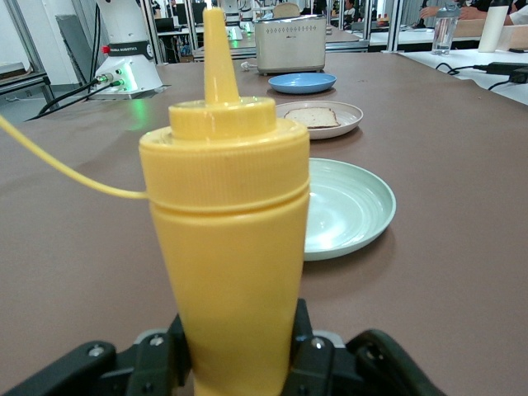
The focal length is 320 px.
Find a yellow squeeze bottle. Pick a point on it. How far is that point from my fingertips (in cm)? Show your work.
Where the fingertips would meet: at (245, 315), depth: about 16.4 cm
Yellow squeeze bottle: at (226, 169), depth: about 8.0 cm
Forward = object depth - fingertip depth = 8.0 - 16.4 = -8.4 cm
Right of the fingertips: about 0.1 cm
Down from the fingertips: about -6.7 cm
Straight-line distance = sqrt(forward^2 + right^2 + down^2) = sqrt((-8.4)^2 + 0.1^2 + (-6.7)^2) = 10.7 cm
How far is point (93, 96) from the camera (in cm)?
99.4
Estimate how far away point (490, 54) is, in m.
1.35
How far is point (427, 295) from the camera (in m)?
0.25
